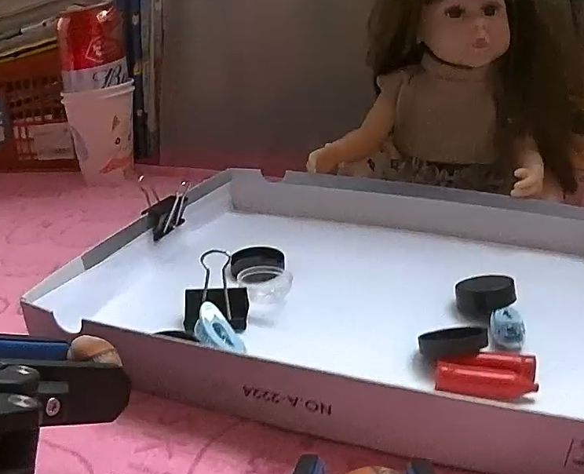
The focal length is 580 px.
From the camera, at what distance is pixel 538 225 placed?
0.373 m

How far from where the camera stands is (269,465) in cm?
21.2

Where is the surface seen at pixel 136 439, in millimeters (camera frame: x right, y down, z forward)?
(-66, 81, 227)

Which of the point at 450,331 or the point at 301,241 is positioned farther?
the point at 301,241

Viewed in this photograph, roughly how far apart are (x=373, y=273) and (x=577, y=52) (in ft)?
0.869

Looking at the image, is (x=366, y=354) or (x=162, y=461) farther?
(x=366, y=354)

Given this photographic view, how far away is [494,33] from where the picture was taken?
0.400 meters

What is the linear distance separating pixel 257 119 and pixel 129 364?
14.46 inches

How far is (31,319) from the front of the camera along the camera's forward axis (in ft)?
0.890

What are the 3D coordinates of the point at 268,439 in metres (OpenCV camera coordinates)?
(-0.011, 0.080, 0.225)

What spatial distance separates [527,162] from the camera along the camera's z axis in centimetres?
40.5

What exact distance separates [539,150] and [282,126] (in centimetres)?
24.9

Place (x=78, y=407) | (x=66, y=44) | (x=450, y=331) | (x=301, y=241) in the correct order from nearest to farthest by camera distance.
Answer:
1. (x=78, y=407)
2. (x=450, y=331)
3. (x=301, y=241)
4. (x=66, y=44)

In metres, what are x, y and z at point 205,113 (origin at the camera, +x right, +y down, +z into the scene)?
(-0.090, -0.127, 0.589)

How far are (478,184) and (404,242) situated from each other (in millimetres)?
91

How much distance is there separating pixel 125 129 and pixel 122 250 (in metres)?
0.262

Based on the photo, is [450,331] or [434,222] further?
[434,222]

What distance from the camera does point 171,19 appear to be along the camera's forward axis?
22.81 inches

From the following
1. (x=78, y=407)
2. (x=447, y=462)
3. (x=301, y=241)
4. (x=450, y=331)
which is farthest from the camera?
(x=301, y=241)

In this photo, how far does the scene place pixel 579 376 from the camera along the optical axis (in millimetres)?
248

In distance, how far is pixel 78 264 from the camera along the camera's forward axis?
1.021ft

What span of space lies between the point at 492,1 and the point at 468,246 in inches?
7.30

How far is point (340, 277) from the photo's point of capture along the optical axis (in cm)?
35.1
